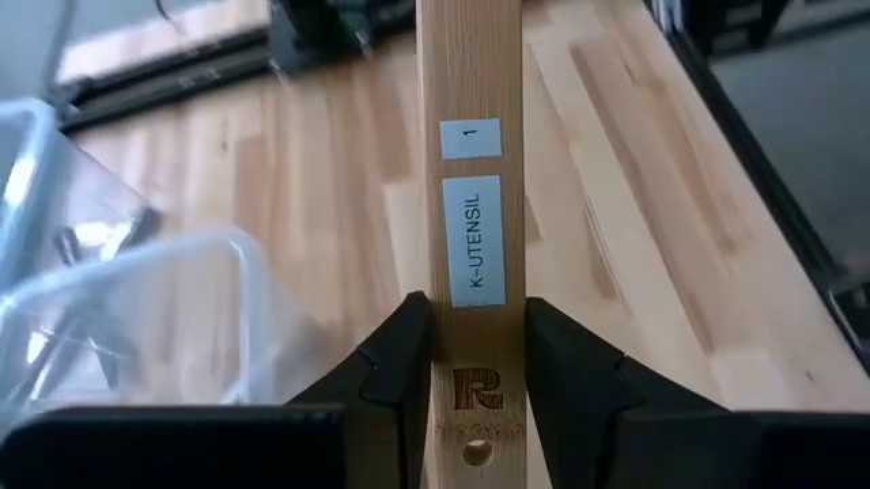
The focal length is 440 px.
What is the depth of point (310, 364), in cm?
37.9
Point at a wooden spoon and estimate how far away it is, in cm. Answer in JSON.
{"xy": [471, 162], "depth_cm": 9.6}
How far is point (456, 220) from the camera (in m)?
0.098
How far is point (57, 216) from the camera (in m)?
0.354
